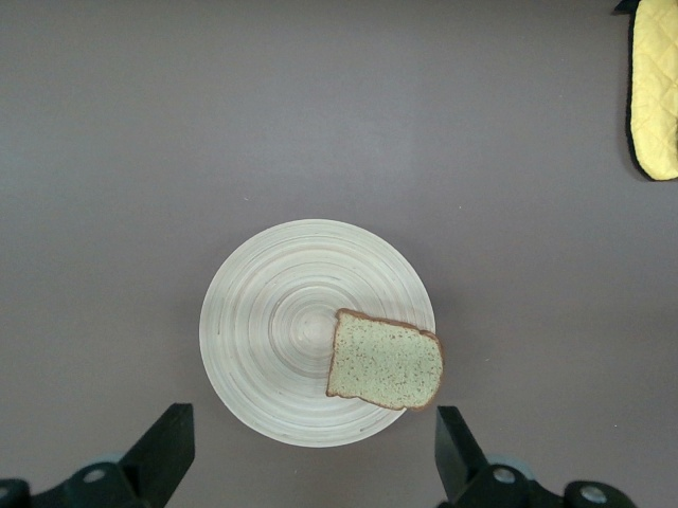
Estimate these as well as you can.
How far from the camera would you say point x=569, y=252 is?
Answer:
0.547 m
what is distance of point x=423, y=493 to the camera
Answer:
0.589 m
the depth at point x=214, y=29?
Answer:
0.512 m
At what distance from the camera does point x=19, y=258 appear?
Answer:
0.543 m
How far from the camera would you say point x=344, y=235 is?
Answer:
0.513 m
